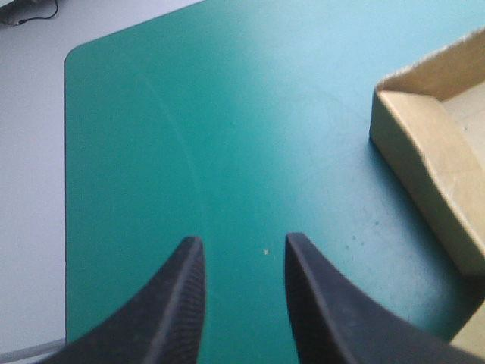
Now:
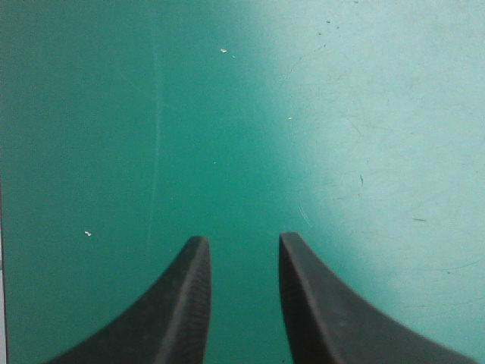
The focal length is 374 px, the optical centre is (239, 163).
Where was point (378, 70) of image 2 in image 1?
[396, 286]
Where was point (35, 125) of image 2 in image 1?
[101, 302]
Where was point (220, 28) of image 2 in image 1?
[262, 229]
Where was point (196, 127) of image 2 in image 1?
[242, 320]
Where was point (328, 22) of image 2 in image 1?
[352, 236]
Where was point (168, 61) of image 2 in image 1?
[218, 255]
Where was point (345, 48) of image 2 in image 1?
[367, 262]
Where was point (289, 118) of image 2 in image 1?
hidden
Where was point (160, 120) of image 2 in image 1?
[210, 310]
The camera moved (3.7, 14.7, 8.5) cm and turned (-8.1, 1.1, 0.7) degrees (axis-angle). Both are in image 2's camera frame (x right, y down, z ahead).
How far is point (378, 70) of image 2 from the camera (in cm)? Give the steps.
In image 1: (396, 286)
Lens distortion: small
Without the rotation = (396, 286) rotated by (8.1, -1.1, -0.7) degrees = (383, 227)
Shift in y = 227 - 70 = 157 px
Pixels from centre = 227 - 163 = 64 px
Depth = (focal length * move down - pixels from centre * move ahead) / shift = (374 * 14.7 - 64 * 8.5) / 157 = (5497.8 - 544) / 157 = 4953.8 / 157 = 31.6 cm
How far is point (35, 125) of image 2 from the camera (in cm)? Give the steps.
In image 1: (101, 302)
Lens distortion: small
Without the rotation = (101, 302) rotated by (8.1, -1.1, -0.7) degrees = (100, 247)
Shift in y = 247 - 125 = 122 px
Pixels from centre = 247 - 163 = 84 px
Depth = (focal length * move down - pixels from centre * move ahead) / shift = (374 * 14.7 - 84 * 8.5) / 122 = (5497.8 - 714) / 122 = 4783.8 / 122 = 39.2 cm
